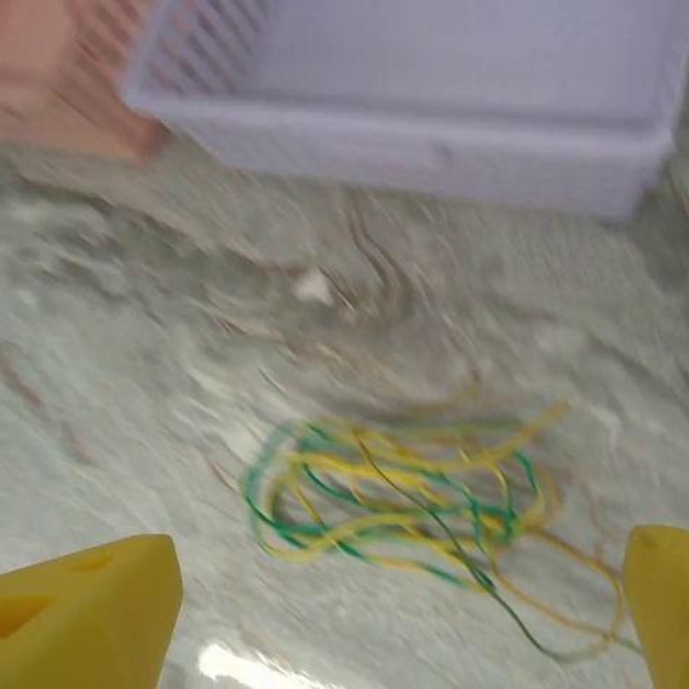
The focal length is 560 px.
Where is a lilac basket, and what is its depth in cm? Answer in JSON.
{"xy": [541, 104], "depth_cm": 29.7}
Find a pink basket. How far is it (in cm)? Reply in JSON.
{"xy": [27, 71], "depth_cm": 41.1}
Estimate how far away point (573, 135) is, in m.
0.202
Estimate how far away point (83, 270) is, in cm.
35.5
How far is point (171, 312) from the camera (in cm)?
32.9
